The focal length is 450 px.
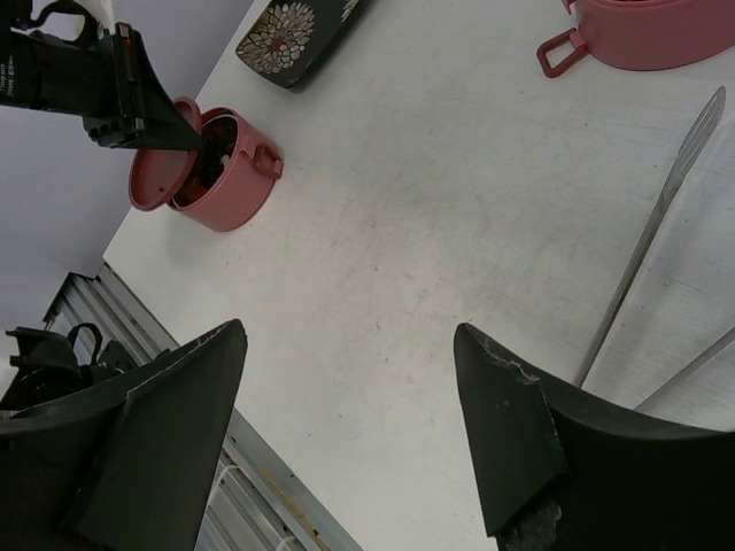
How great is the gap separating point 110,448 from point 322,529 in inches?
14.15

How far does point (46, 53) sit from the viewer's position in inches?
13.87

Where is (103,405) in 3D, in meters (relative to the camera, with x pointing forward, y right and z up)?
(0.077, -0.046, -0.021)

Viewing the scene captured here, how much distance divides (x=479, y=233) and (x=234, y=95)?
491 mm

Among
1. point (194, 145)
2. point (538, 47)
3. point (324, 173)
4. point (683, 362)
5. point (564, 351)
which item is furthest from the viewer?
point (324, 173)

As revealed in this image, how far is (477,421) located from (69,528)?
0.09 metres

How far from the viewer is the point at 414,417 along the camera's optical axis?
1.203 ft

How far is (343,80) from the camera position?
558 millimetres

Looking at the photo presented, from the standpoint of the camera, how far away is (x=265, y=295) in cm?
50.7

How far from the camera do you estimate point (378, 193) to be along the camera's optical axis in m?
0.47

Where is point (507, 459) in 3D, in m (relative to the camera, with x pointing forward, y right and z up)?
(0.095, 0.029, -0.038)

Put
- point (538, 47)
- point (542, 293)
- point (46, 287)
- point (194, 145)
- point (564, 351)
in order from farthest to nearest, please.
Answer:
point (46, 287) > point (194, 145) > point (538, 47) > point (542, 293) > point (564, 351)

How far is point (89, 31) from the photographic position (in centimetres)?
39.1

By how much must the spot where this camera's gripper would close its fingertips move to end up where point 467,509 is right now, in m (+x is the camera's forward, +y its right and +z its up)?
(0.172, 0.078, -0.147)

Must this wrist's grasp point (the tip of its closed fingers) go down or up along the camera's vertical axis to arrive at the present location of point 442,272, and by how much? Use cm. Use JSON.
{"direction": "up", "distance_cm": 2.5}

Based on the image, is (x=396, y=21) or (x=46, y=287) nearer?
(x=396, y=21)

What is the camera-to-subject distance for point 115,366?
24.03 inches

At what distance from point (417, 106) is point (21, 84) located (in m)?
0.35

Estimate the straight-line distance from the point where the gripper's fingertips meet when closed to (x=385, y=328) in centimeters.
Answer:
26.1

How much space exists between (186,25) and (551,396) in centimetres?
87.4

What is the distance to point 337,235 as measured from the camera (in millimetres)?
478

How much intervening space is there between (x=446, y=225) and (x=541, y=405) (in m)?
0.34

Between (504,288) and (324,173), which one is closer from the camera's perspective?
(504,288)

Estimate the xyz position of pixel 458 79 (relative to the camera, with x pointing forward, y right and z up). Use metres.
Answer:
(0.457, 0.093, 0.207)

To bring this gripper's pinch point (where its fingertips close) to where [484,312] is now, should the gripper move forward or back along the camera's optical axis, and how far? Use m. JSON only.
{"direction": "forward", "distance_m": 0.214}

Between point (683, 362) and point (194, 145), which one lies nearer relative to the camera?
point (683, 362)

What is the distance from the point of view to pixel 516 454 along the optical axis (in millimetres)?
89
